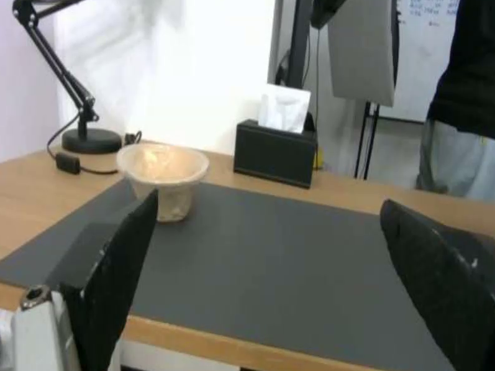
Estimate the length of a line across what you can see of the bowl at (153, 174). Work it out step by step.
True span: about 13.5 cm
Edge pixels: (116, 158), (193, 192)
Span in the image = sqrt((193 - 116)^2 + (192 - 158)^2) = 84 px
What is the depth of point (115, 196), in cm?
55.6
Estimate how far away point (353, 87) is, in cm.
196.8
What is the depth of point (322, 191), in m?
0.750
